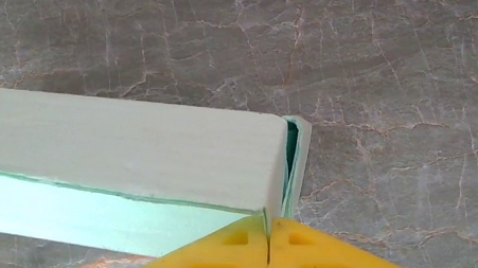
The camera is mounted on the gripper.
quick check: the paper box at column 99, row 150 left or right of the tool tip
left
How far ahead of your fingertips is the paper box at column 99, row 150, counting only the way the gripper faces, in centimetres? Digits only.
2.0
